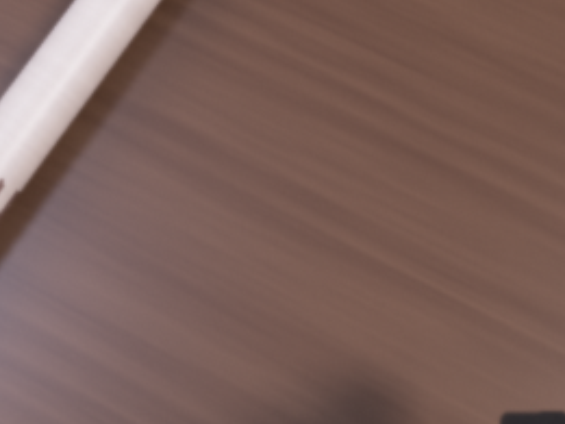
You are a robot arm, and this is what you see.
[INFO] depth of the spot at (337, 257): 109 mm
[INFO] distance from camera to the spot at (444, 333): 108 mm
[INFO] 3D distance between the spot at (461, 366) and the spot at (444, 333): 3 mm
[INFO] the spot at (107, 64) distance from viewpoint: 110 mm
